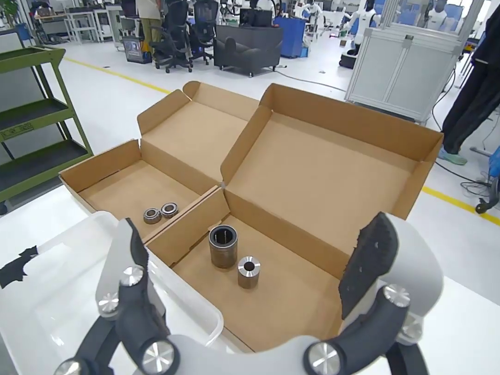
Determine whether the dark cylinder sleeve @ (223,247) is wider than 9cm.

No

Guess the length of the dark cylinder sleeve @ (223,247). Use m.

Around 0.082m long.

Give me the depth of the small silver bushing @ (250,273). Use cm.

That's 35.8cm.

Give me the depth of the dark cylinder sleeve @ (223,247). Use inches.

Roughly 14.5in.

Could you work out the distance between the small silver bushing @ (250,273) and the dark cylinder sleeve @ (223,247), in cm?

About 6.2cm, straight-line.

